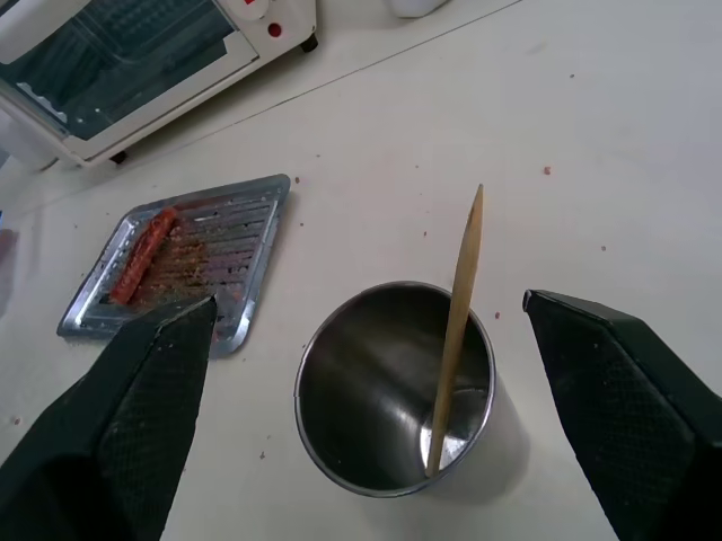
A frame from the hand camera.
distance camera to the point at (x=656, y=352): 2.7 in.
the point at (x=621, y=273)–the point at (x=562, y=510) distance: 3.9 in.
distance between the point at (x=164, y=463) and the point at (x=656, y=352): 3.2 in.
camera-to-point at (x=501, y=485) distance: 6.5 in.
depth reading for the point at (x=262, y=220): 13.2 in.
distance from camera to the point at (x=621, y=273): 7.4 in.
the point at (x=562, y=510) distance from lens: 6.0 in.
